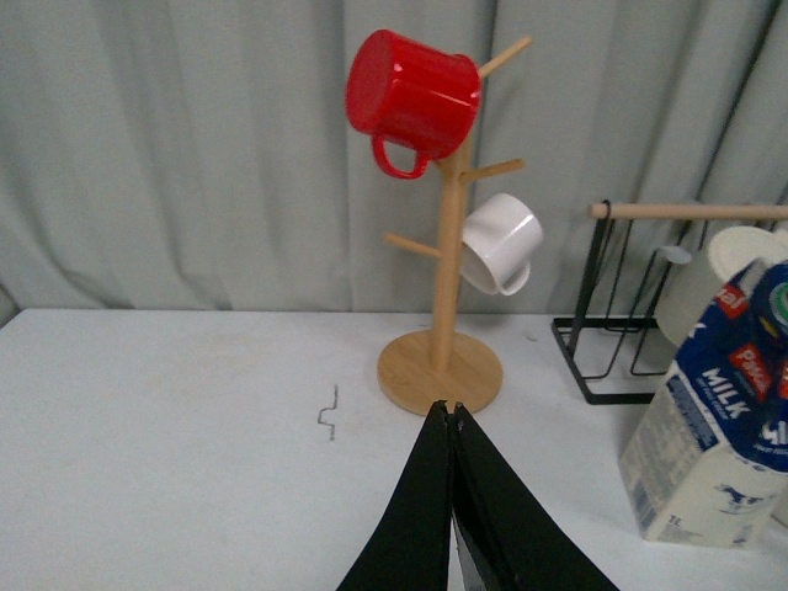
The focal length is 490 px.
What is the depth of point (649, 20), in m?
0.406
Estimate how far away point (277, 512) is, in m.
0.369
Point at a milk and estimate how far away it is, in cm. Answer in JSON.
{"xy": [720, 431], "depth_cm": 29.4}
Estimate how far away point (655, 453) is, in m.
0.352
